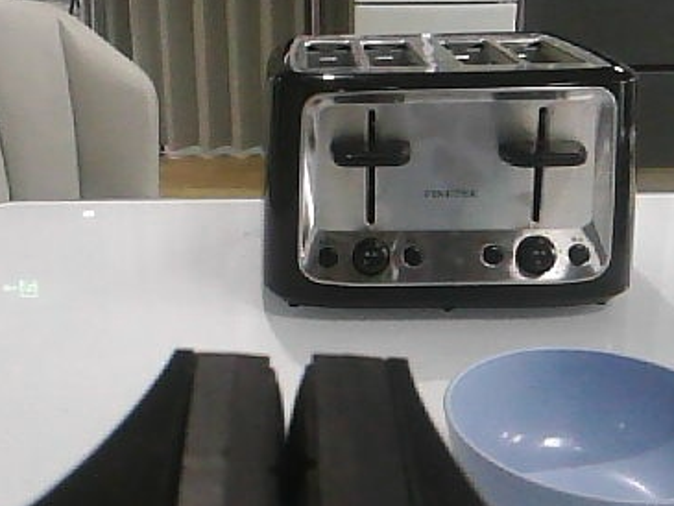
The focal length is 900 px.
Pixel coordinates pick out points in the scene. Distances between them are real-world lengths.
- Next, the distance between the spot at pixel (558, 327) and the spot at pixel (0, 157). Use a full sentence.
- Taking depth into account, the spot at pixel (558, 327) and the spot at pixel (0, 157) are 1.211 metres apart.
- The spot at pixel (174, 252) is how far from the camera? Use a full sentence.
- Along the camera's viewing axis, the spot at pixel (174, 252) is 0.780 metres out.
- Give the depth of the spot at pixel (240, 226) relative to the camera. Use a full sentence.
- The spot at pixel (240, 226) lies at roughly 0.849 metres from the camera.
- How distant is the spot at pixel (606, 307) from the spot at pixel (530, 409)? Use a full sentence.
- Measured in 3D, the distance from the spot at pixel (530, 409) to the spot at pixel (606, 307) is 0.221 metres.
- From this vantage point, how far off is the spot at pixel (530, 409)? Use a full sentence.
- Looking through the camera, the spot at pixel (530, 409) is about 0.478 metres away.
